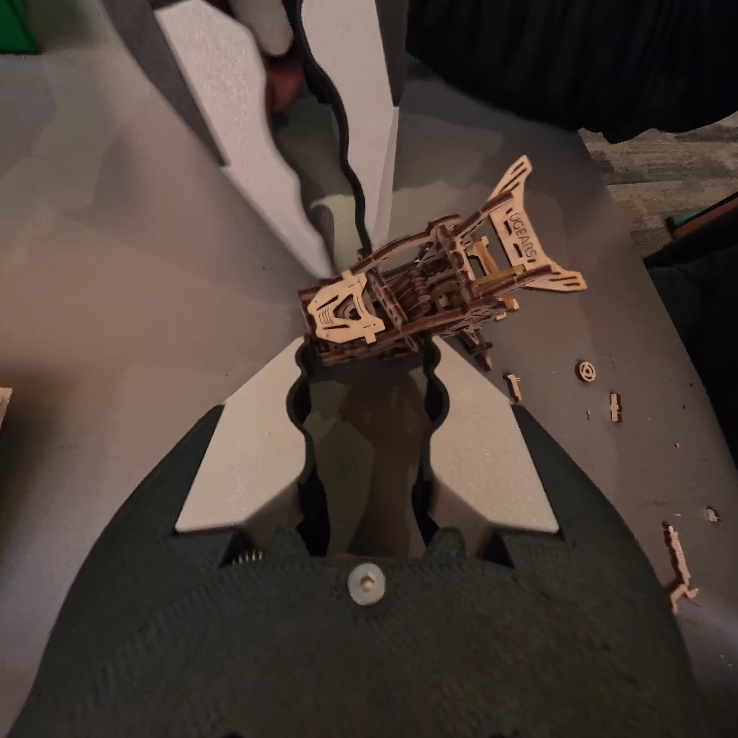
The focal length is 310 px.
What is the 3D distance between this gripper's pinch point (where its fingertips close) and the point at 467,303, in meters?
0.049

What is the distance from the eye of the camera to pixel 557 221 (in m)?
0.234

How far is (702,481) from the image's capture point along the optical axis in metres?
0.212

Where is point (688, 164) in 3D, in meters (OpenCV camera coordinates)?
(1.813, -1.160, 1.755)

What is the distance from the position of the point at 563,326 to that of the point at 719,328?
0.505 ft

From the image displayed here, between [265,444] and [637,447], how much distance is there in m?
0.238

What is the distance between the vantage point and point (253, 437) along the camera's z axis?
80mm

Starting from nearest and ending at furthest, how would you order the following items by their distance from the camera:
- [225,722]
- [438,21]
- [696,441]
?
[225,722] → [438,21] → [696,441]

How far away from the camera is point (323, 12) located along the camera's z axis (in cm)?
9.8

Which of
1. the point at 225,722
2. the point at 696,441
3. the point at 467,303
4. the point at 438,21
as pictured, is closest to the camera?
the point at 225,722

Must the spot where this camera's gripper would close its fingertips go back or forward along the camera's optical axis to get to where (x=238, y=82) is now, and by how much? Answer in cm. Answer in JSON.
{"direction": "back", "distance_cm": 4.7}

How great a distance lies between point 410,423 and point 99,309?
0.149 metres

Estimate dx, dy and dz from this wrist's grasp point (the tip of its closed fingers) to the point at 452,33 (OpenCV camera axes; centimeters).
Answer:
(5.5, -20.5, 5.2)

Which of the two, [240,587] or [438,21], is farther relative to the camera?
[438,21]

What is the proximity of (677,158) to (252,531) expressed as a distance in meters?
2.714

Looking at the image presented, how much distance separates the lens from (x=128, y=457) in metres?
0.122

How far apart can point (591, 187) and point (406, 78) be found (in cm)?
17.2

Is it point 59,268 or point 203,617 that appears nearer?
point 203,617

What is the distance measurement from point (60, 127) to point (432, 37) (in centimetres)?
22.6

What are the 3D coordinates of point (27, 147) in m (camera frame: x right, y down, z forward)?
(-0.152, -0.099, 0.138)

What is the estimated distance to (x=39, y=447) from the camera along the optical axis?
115 mm

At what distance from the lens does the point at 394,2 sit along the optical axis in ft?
0.330

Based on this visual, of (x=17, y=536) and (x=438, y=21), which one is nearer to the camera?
(x=17, y=536)

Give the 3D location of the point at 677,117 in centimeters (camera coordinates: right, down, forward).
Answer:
(24.0, -19.5, 24.1)

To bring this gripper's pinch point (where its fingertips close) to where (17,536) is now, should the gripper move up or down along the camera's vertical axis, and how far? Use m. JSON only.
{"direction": "down", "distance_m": 0.073}

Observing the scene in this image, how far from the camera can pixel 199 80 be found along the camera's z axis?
10.2cm

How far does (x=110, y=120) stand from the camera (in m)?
0.152
